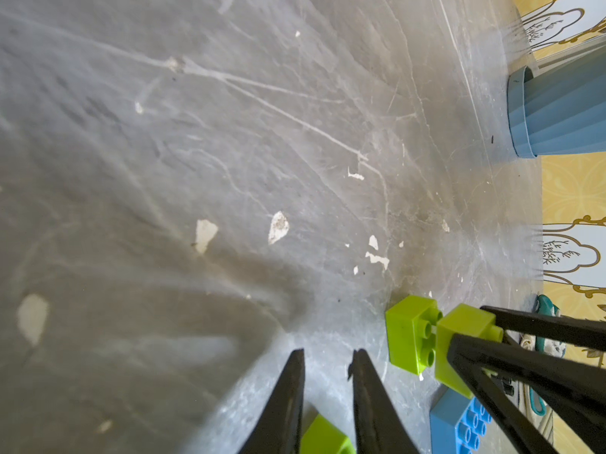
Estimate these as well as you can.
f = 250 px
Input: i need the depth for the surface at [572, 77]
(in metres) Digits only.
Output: 0.299
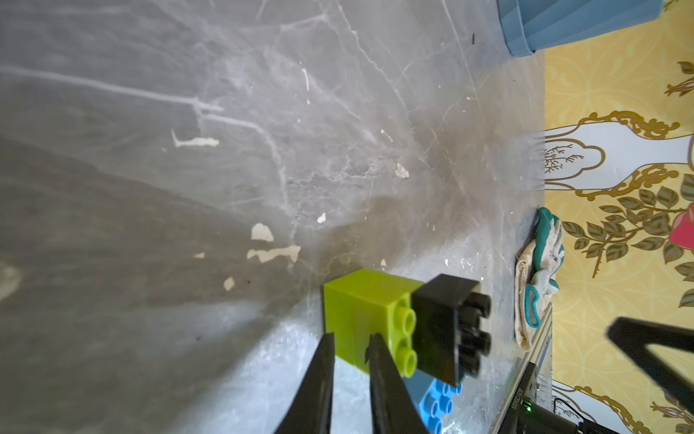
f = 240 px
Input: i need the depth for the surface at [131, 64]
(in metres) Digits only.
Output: 0.072
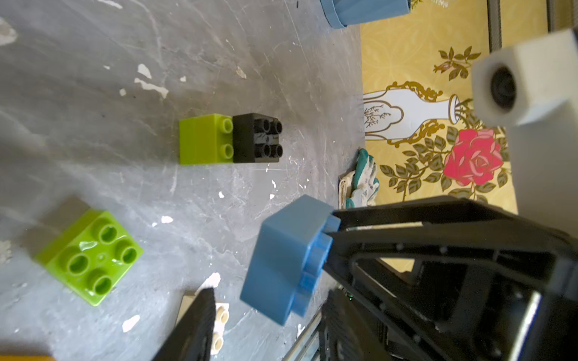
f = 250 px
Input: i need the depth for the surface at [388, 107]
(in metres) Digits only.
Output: 0.701
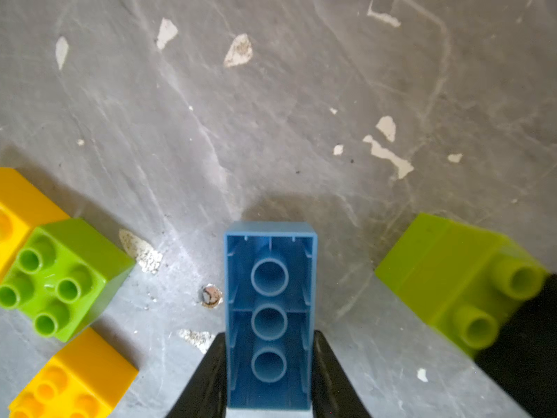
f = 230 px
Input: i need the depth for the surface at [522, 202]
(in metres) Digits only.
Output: 0.107
